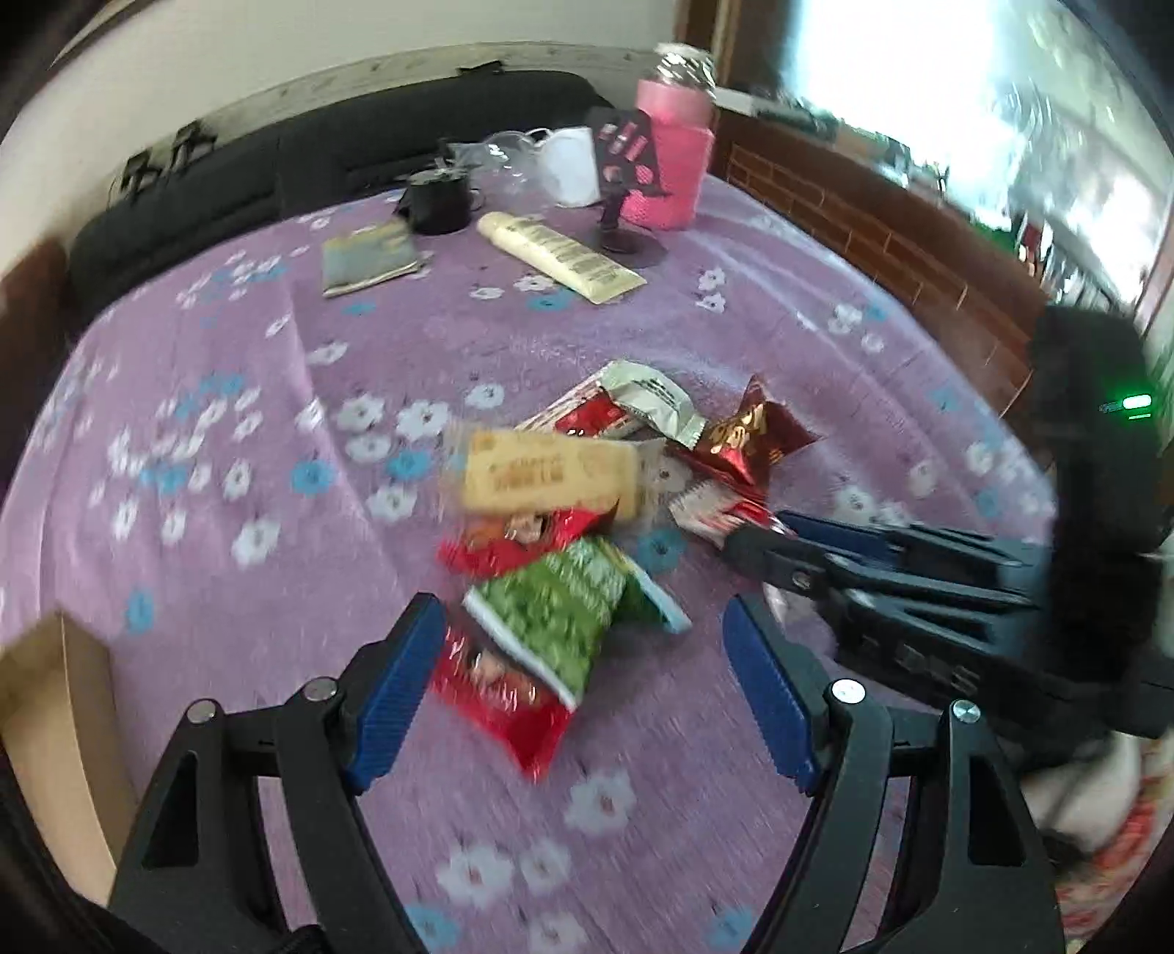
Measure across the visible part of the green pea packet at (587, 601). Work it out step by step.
True span ≈ 5.0 cm
Edges: (511, 657), (637, 566)
Span in pixels = sqrt((637 - 511)^2 + (657 - 566)^2) = 155 px
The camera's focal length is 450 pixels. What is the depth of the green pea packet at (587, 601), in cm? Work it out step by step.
Distance = focal length * true span / span in pixels = 450 * 5.0 / 155 = 14.5 cm
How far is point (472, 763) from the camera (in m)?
0.12
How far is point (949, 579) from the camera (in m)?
0.12
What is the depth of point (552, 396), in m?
0.22
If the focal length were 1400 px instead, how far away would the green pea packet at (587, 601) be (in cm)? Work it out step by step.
Distance = focal length * true span / span in pixels = 1400 * 5.0 / 155 = 45.2 cm
